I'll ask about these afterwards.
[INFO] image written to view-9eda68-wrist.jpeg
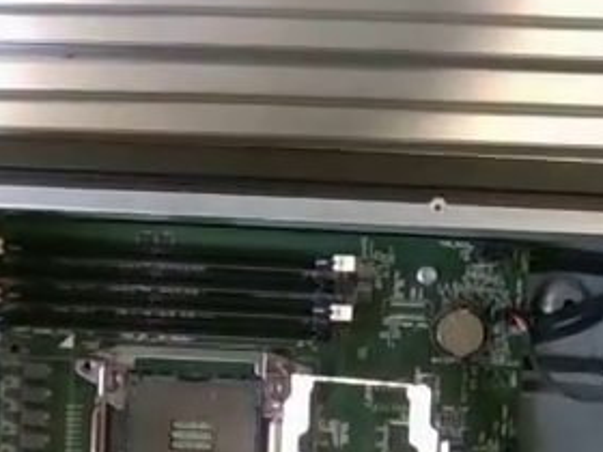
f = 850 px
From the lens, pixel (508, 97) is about 41.5 cm away.
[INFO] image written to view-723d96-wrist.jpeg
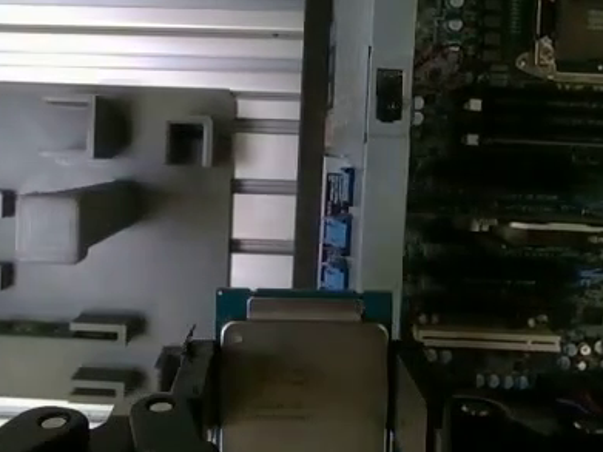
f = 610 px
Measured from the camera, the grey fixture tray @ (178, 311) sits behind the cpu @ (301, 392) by 24.0 cm.
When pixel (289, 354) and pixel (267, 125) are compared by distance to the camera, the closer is pixel (289, 354).
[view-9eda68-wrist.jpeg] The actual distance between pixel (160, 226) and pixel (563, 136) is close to 18.9 cm.
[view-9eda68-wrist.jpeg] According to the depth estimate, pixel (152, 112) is 39.2 cm from the camera.
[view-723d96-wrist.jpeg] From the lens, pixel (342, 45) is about 30.4 cm away.
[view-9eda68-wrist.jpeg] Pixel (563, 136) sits 41.7 cm from the camera.
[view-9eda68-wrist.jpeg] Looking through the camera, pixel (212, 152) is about 22.5 cm away.
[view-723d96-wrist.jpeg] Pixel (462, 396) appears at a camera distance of 12.2 cm.
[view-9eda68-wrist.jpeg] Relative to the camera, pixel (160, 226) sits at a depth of 36.9 cm.
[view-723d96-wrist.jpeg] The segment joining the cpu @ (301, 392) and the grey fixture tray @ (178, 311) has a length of 25.3 cm.
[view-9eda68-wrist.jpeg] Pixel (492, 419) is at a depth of 38.5 cm.
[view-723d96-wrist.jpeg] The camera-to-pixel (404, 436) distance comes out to 14.7 cm.
